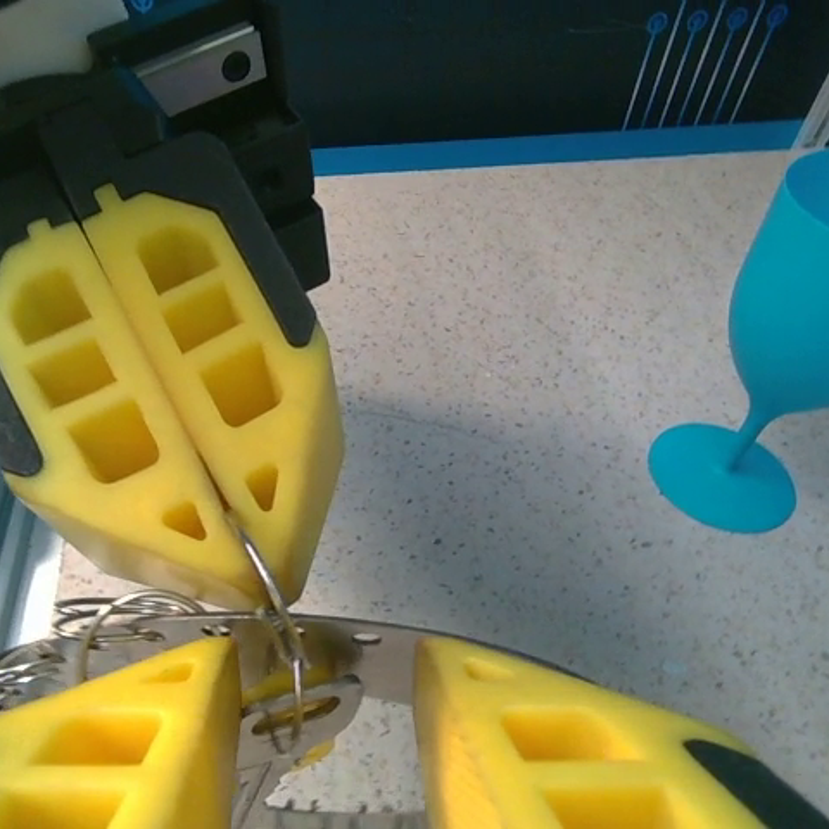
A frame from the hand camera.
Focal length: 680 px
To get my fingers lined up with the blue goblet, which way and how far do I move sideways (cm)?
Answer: 18.0 centimeters to the right
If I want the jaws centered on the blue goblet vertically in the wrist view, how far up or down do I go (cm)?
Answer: 0.4 centimeters up
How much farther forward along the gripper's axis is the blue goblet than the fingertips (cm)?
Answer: 18.0 centimeters
